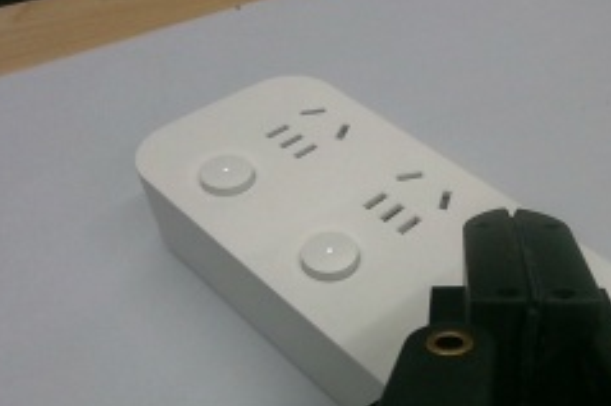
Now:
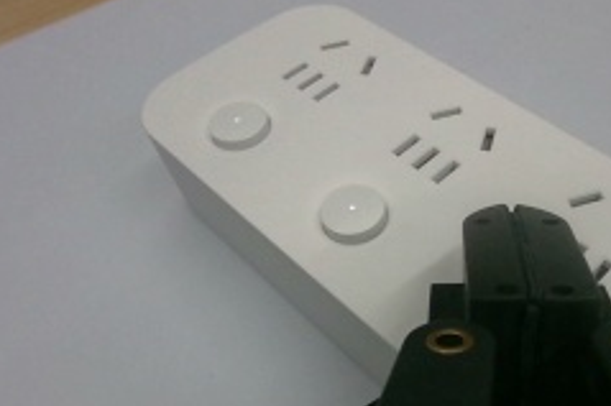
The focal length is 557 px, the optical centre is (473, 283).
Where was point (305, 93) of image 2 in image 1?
[286, 150]
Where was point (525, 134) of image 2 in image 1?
[476, 197]
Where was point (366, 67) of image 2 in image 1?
[341, 133]
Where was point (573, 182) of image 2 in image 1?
hidden
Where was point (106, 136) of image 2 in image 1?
[82, 176]
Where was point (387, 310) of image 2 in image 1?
[363, 340]
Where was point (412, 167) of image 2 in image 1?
[381, 219]
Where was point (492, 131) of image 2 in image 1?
[448, 194]
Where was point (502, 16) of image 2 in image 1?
[454, 94]
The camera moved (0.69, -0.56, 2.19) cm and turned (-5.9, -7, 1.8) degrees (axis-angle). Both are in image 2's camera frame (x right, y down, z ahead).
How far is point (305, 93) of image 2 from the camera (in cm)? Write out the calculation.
Same point in image 1: (286, 150)
Lens distortion: small
With the camera's turn undone = (286, 150) rotated by (5.9, 7, -1.8) degrees = (350, 98)
Disparity in x = 350 - 305 = 45 px
Pixels from centre = 350 - 473 = -123 px
Depth = (focal length × move right - pixels from centre × move ahead) / disparity = (557 × 0.69 - (-123) × 2.19) / 45 = (384.33 - (-269.37)) / 45 = 653.7 / 45 = 14.5 cm
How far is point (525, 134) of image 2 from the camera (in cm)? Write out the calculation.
Same point in image 1: (476, 197)
Lens distortion: small
With the camera's turn undone = (476, 197) rotated by (5.9, 7, -1.8) degrees = (542, 135)
Disparity in x = 542 - 525 = 17 px
Pixels from centre = 542 - 473 = 69 px
Depth = (focal length × move right - pixels from centre × move ahead) / disparity = (557 × 0.69 - 69 × 2.19) / 17 = (384.33 - 151.11) / 17 = 233.22 / 17 = 13.7 cm
